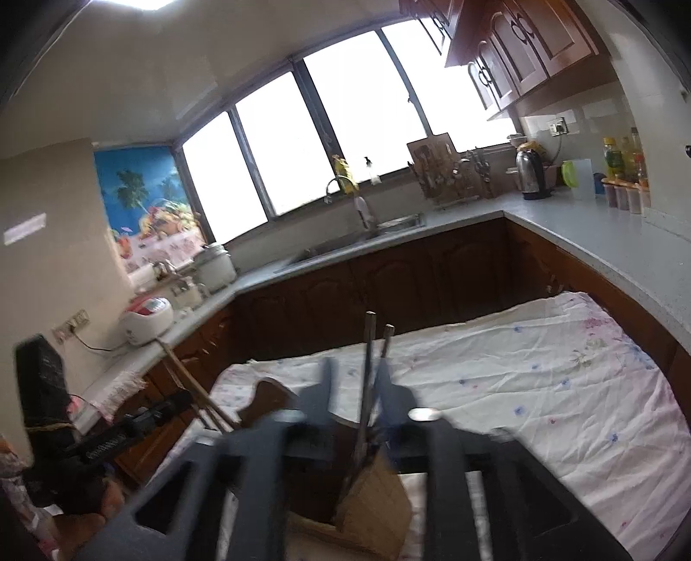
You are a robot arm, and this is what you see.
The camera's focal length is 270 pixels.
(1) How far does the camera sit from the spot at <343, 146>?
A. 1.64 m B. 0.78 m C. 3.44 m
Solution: A
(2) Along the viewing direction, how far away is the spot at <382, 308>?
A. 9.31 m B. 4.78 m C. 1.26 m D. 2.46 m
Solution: C
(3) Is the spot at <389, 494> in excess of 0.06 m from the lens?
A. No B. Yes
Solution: B
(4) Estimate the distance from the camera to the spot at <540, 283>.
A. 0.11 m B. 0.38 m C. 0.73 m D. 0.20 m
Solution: C
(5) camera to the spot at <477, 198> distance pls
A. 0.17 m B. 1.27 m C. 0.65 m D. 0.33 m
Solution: B
